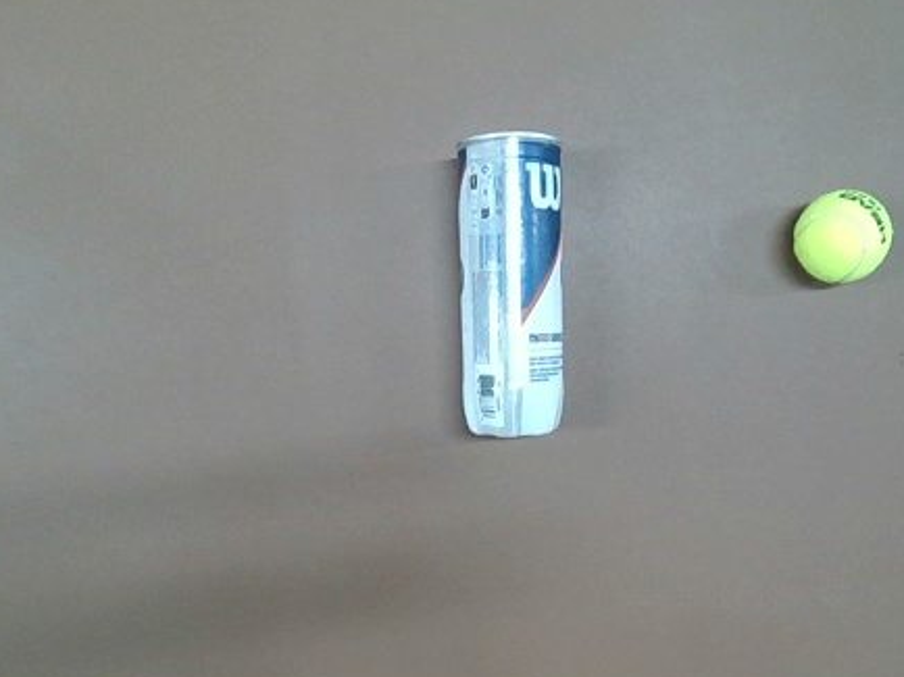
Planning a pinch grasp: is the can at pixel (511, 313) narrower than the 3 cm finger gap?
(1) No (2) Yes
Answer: 1
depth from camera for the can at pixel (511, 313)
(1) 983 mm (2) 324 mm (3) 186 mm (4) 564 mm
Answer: 4
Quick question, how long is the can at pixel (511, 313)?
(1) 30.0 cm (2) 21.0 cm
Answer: 2
